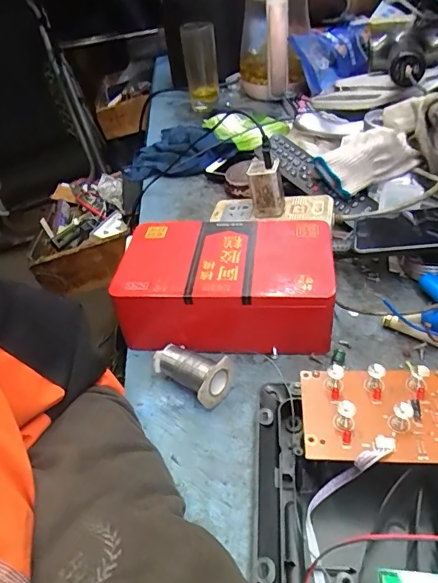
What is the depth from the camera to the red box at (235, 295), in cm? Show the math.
Edges: (108, 288), (335, 288)
True span across the view ≈ 22.6 cm
Span in the image = 335 - 108 = 227 px
Focal length ≈ 450 px
Depth = focal length · true span / span in the image = 450 · 22.6 / 227 = 44.8 cm
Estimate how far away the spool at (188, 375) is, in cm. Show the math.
Edges: (158, 350), (224, 398)
True span across the view ≈ 7.3 cm
Span in the image = √((224 - 158)² + (398 - 350)²) = 82 px
Depth = focal length · true span / span in the image = 450 · 7.3 / 82 = 40.1 cm
